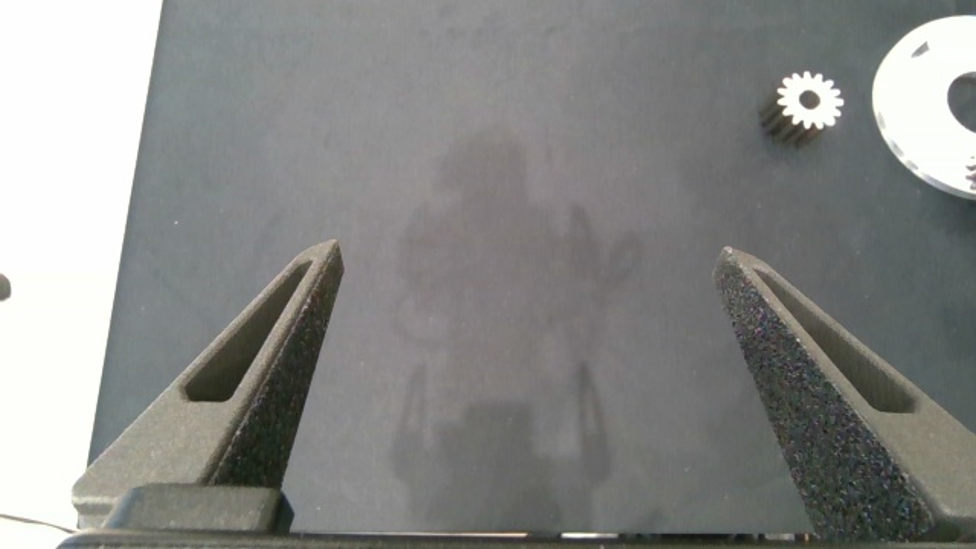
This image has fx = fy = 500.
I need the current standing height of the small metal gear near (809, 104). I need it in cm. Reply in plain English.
Its top is 2.6 centimeters up.
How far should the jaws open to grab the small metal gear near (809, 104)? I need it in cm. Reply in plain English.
4.0 centimeters or so.
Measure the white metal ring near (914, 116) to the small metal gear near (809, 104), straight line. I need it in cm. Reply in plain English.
About 8.1 centimeters.
